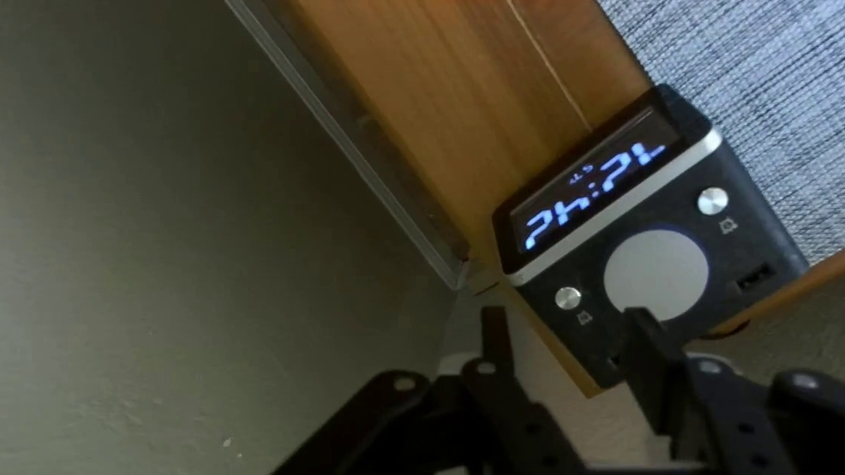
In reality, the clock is 4 inches wide.
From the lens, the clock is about 8 inches away.
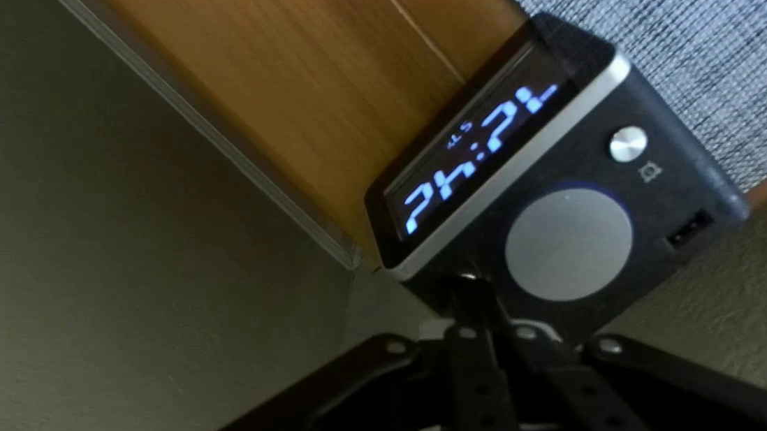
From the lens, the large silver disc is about 6 inches away.
